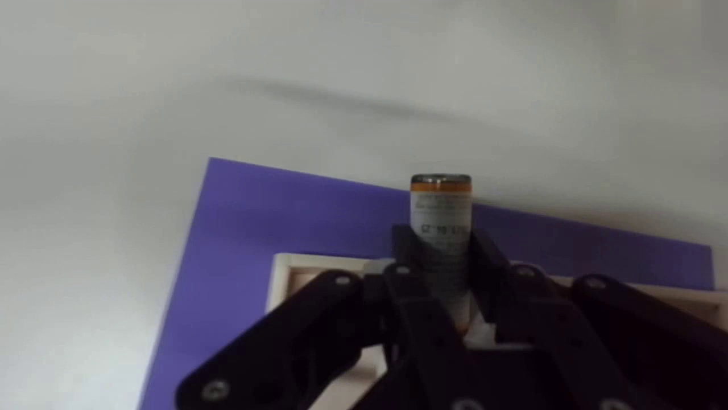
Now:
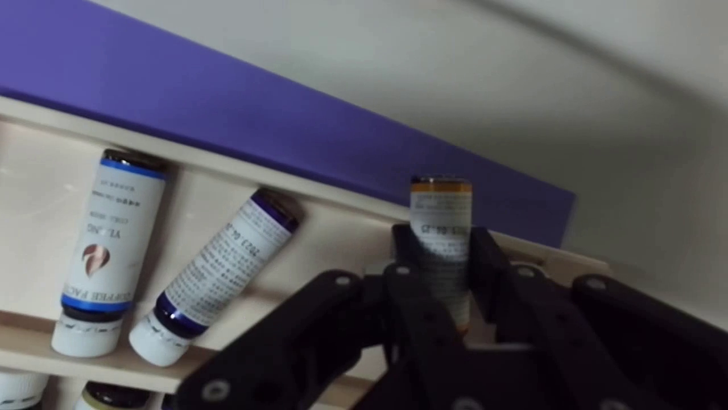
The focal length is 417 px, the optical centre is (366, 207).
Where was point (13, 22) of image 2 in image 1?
[294, 205]
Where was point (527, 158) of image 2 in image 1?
[663, 226]
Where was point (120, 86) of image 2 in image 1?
[369, 234]
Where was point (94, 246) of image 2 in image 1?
hidden
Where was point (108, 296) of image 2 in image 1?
hidden
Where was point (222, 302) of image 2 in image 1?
hidden
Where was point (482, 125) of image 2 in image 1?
[621, 209]
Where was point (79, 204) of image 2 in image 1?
hidden
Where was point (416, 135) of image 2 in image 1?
[577, 227]
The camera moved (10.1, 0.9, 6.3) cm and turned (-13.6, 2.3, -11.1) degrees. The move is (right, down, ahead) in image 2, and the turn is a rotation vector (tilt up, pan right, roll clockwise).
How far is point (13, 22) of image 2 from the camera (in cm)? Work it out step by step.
Match in image 1: (294, 205)
Lens distortion: small
Corrected for the turn = (294, 205) rotated by (13.6, -2.3, 11.1) degrees = (286, 88)
Disparity in x = 286 - 13 = 273 px
Pixels from centre = 286 - 366 = -80 px
Depth = (focal length * move right - pixels from centre * move ahead) / disparity = (417 * 10.1 - (-80) * 6.3) / 273 = (4211.7 - (-504)) / 273 = 4715.7 / 273 = 17.3 cm
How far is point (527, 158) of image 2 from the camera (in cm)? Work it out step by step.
Match in image 1: (663, 226)
Lens distortion: small
Corrected for the turn = (663, 226) rotated by (13.6, -2.3, 11.1) degrees = (639, 182)
Disparity in x = 639 - 527 = 112 px
Pixels from centre = 639 - 366 = 273 px
Depth = (focal length * move right - pixels from centre * move ahead) / disparity = (417 * 10.1 - 273 * 6.3) / 112 = (4211.7 - 1719.9) / 112 = 2491.8 / 112 = 22.2 cm
